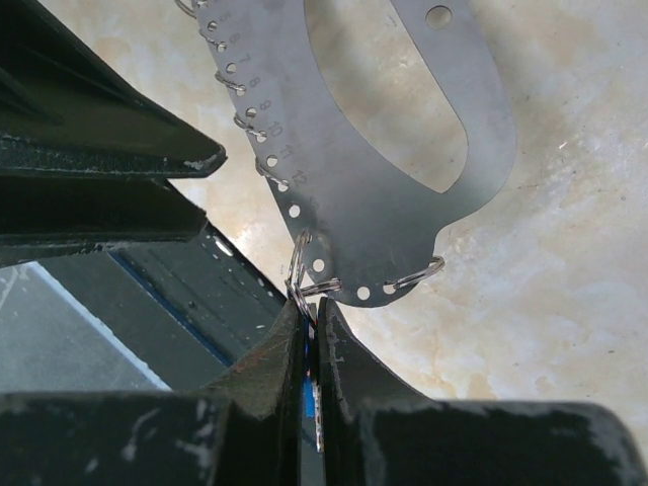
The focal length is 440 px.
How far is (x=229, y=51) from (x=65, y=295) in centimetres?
21.8

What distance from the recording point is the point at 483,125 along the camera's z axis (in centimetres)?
14.2

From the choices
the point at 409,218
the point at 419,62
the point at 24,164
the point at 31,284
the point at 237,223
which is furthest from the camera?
the point at 31,284

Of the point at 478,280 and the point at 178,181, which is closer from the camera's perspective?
the point at 478,280

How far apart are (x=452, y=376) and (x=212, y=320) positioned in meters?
0.138

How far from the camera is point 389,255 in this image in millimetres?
145

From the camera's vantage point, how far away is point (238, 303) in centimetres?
24.6

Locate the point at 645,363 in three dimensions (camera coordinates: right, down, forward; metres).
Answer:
(0.139, 0.052, 0.186)

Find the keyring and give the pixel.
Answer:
(335, 287)

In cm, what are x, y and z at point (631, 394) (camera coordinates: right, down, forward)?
(13.9, 6.8, 19.4)

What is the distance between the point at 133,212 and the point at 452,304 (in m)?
0.145

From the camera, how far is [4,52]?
10.4 cm

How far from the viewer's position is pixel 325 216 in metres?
0.149

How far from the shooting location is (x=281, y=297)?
23.6cm

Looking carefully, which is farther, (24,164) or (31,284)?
(31,284)

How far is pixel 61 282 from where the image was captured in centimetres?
28.3

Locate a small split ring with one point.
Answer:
(295, 265)

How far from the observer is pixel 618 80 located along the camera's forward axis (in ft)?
0.492

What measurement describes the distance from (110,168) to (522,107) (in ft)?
0.467
